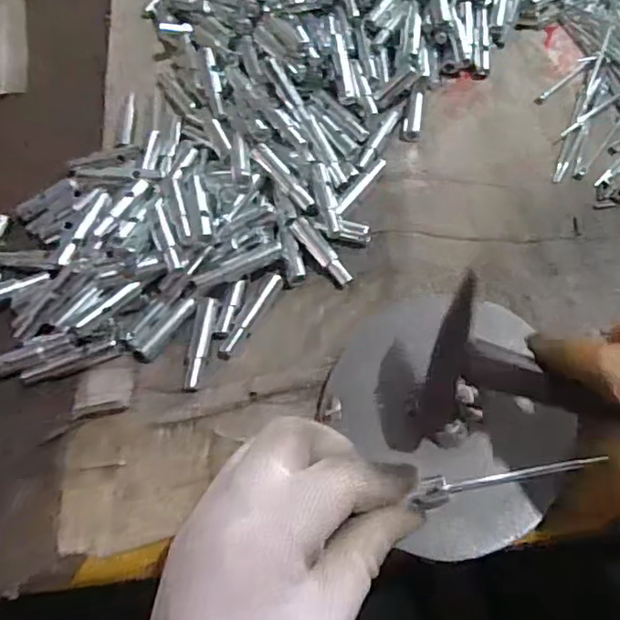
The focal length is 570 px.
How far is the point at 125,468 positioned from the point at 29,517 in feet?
0.156

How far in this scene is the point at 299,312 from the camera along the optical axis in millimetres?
347

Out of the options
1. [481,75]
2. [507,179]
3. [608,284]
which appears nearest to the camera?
[608,284]

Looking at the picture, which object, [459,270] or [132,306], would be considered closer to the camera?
[459,270]

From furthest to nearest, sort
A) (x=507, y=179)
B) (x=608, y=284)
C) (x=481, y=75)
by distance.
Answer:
1. (x=481, y=75)
2. (x=507, y=179)
3. (x=608, y=284)

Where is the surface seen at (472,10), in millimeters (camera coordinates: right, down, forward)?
(123, -229, 387)

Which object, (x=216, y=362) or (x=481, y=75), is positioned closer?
(x=216, y=362)

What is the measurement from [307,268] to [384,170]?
0.280 feet

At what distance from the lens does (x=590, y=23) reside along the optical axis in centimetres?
38.1

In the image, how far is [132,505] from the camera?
326 mm

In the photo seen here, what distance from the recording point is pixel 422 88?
0.389 m

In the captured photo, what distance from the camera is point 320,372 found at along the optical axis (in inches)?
12.95

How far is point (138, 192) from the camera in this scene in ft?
1.241

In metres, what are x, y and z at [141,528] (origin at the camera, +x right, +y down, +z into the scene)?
(-0.075, 0.100, 0.324)

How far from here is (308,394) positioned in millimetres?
326

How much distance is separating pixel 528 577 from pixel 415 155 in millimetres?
349

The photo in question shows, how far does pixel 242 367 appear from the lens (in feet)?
1.113

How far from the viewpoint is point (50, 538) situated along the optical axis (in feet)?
1.083

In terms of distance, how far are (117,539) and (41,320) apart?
12.3 centimetres

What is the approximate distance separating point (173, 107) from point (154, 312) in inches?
6.30

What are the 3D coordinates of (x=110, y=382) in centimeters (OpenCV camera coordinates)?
(-10.3, 3.4, 35.6)

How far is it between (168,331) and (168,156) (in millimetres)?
126

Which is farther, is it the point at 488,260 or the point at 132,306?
the point at 132,306
